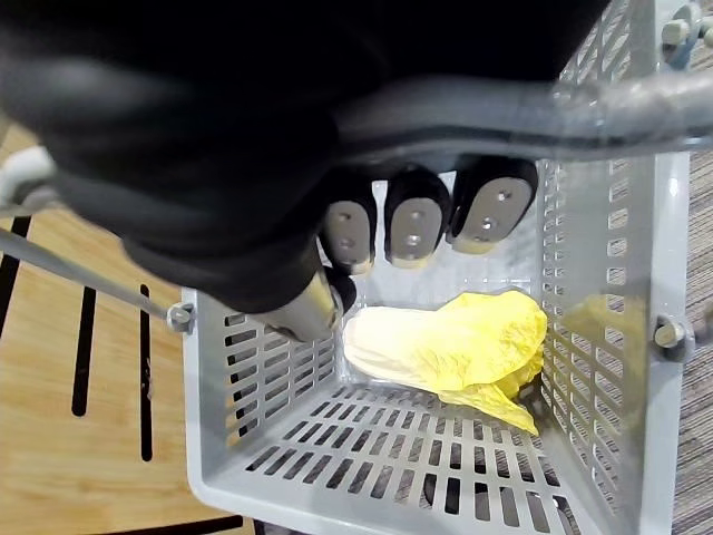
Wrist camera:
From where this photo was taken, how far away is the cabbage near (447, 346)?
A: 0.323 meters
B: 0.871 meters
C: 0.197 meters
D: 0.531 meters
A
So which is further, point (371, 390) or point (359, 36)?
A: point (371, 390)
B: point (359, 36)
A
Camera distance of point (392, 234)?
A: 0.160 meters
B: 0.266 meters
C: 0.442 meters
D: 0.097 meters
D
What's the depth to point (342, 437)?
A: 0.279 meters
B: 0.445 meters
A
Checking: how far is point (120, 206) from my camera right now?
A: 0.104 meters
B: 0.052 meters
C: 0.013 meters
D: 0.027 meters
B
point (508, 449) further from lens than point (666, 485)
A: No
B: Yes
B
